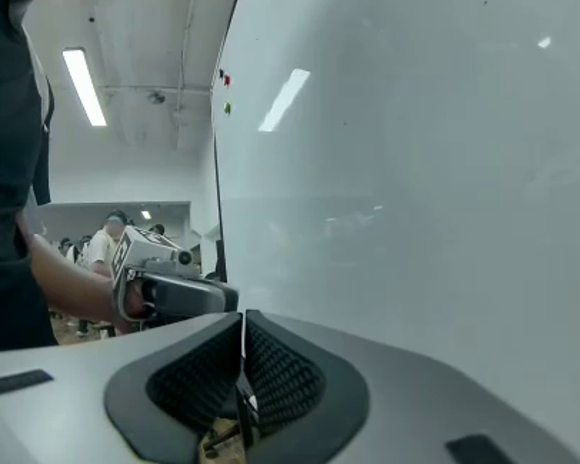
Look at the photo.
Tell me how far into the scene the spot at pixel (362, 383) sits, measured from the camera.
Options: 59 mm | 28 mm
59 mm
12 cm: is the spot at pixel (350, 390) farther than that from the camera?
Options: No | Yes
No
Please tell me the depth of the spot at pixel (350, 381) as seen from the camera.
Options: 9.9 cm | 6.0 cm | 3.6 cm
6.0 cm
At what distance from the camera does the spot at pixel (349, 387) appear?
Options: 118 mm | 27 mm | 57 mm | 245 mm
57 mm
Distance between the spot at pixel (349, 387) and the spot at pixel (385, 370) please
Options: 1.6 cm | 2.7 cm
1.6 cm
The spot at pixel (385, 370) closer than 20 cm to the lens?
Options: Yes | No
Yes
